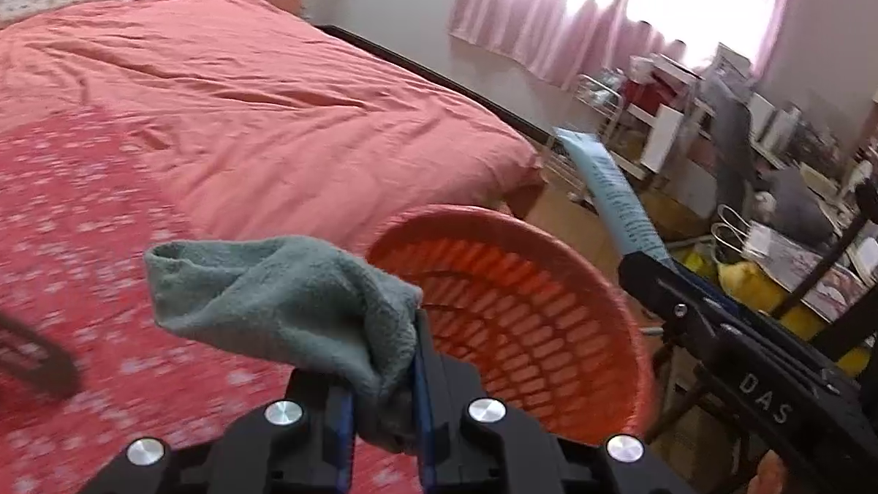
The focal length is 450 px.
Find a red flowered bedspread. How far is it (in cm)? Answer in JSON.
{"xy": [58, 195], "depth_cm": 29.8}
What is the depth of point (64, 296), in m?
0.233
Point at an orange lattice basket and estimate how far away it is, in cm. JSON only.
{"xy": [534, 319], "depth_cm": 45.2}
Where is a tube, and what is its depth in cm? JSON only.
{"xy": [612, 198], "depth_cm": 18.7}
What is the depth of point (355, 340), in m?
0.095
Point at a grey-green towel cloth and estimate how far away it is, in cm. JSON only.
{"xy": [277, 300], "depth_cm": 9.3}
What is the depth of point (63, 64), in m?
1.015
